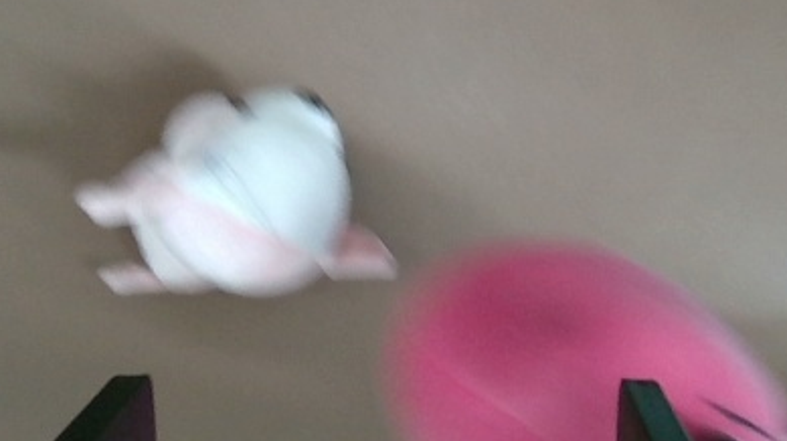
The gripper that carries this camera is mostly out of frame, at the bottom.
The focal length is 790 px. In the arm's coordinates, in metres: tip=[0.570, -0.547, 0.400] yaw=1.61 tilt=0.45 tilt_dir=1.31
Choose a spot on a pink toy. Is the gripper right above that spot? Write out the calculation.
Pink toy: pixel (516, 342)
Going straight down, the gripper lands at: (189, 146)
Gap right in the image ≈ 0.047 m
Gap up in the image ≈ -0.006 m
Image right, in the arm's axes = (cos(yaw), sin(yaw)) = (cos(1.61), sin(1.61)) = (-0.039, 0.999)
Image up, in the arm's axes = (-sin(yaw), cos(yaw)) = (-0.999, -0.039)
Move = gap right × image right + gap up × image up = 0.047 × (-0.039, 0.999) + (-0.006) × (-0.999, -0.039) = (0.004, 0.047) m
New position = tip + move = (0.570, -0.547) + (0.004, 0.047) = (0.574, -0.500) m
Distance to move = √(0.004² + 0.047²) = 0.047 m
Lined up (within 0.02 m)? 0.047 ≥ 0.02, so no
